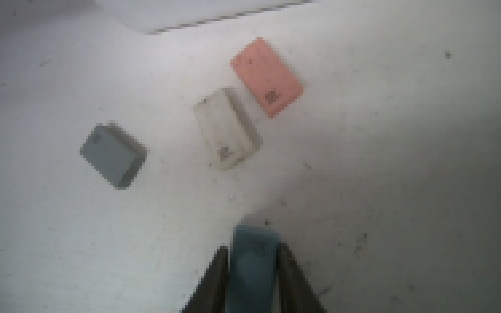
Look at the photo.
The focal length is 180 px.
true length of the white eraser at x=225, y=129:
45 mm.
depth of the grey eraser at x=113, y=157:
120 mm.
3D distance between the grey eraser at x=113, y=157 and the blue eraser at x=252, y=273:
114 mm.
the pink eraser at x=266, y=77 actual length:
45 mm.
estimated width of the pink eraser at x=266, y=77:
25 mm.
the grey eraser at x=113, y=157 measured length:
45 mm.
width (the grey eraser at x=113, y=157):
26 mm.
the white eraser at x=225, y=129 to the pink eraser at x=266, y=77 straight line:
39 mm.
